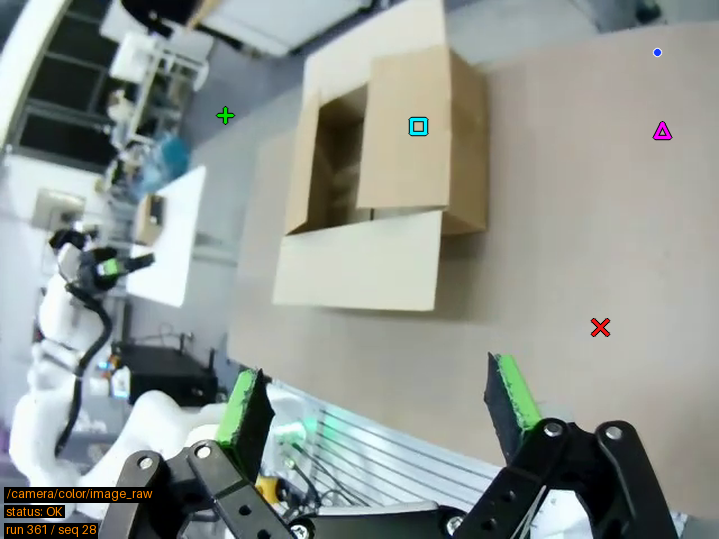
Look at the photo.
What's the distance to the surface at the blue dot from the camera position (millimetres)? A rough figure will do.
372 mm.
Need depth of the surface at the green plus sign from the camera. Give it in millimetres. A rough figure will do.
About 3602 mm from the camera.
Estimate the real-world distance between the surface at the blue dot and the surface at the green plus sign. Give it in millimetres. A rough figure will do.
3861 mm
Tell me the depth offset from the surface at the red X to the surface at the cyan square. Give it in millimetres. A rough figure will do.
By about 89 mm.
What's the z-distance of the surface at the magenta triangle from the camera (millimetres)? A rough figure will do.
Roughly 375 mm from the viewpoint.
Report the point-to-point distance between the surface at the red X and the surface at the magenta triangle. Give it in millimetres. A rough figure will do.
About 253 mm apart.
